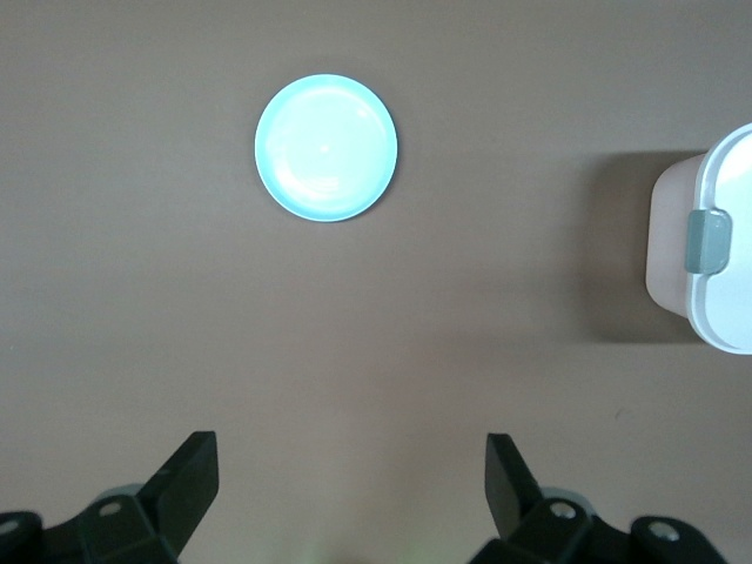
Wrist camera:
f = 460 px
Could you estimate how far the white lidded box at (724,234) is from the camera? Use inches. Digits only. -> 17.9
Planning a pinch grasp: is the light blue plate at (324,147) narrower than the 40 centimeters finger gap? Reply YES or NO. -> YES
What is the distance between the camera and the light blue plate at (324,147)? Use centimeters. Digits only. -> 59.7
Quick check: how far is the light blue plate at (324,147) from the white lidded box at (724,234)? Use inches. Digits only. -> 18.2
